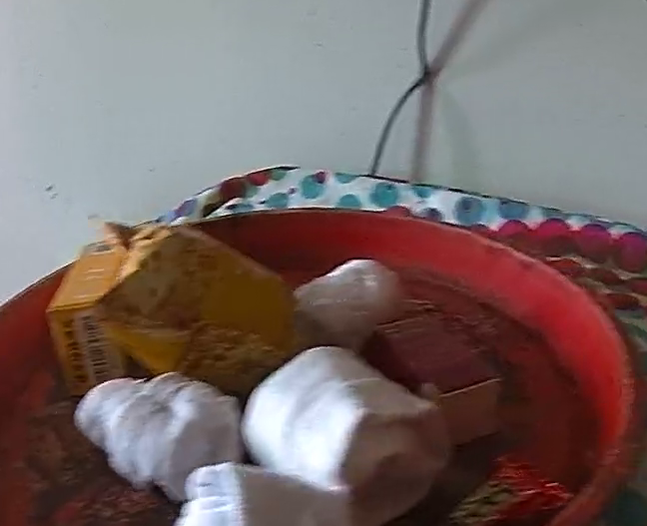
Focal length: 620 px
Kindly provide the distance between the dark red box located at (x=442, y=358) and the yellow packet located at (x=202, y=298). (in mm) 109 millimeters.
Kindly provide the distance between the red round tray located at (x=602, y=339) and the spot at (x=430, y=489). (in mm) 110 millimeters.
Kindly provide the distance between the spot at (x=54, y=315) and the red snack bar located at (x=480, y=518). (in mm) 215 millimeters.
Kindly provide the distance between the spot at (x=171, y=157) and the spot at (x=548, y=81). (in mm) 401 millimeters.
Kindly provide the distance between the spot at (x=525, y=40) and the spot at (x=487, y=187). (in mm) 142 millimeters.
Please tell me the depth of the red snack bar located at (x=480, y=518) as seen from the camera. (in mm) 181 millimeters.
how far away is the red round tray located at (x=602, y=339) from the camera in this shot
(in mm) 261 millimeters.
